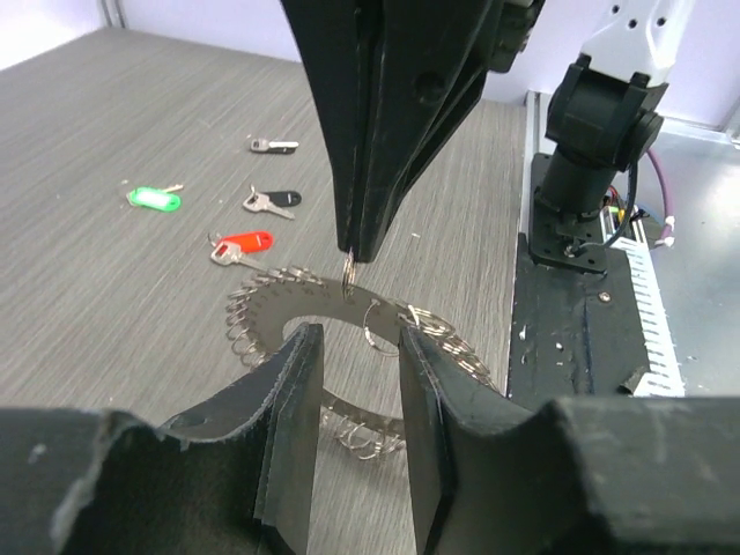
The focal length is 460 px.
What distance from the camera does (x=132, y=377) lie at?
301mm

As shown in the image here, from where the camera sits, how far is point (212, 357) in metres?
0.318

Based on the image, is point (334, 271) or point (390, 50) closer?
point (390, 50)

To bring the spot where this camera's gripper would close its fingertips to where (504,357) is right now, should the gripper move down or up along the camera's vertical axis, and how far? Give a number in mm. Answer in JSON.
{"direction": "down", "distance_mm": 40}

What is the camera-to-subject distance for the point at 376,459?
10.89 inches

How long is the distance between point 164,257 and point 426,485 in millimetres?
355

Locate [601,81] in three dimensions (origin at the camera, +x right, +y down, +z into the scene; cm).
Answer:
(18.7, -16.1, 36.4)

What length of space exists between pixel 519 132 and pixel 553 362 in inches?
14.83

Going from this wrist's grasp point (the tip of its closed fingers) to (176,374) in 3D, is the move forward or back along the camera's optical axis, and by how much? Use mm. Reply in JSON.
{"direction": "forward", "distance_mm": 157}

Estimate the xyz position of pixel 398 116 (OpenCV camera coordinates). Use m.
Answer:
(0.007, -0.043, 0.119)

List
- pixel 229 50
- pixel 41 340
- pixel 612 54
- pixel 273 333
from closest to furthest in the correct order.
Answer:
pixel 273 333, pixel 41 340, pixel 612 54, pixel 229 50

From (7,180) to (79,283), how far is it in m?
0.180

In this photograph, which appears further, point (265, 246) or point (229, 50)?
point (229, 50)

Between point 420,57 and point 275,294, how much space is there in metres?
0.108

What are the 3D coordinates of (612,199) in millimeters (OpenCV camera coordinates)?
(266, -89, 498)

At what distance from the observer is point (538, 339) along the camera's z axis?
0.353 metres

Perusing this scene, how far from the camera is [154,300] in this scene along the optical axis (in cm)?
34.9

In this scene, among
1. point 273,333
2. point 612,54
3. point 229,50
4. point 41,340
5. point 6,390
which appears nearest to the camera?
point 273,333

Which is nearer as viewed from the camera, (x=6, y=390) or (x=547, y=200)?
(x=6, y=390)

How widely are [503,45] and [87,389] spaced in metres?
0.308

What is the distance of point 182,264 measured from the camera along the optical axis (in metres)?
0.379

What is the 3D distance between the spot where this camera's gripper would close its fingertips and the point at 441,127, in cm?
8.0

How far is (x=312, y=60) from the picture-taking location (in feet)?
0.375

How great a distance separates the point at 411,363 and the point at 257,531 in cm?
5.4

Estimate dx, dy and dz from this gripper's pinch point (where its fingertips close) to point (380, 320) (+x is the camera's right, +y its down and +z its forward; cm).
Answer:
(0.7, -0.2, 2.7)

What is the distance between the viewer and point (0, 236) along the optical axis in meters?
0.384

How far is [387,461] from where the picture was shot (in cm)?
27.6
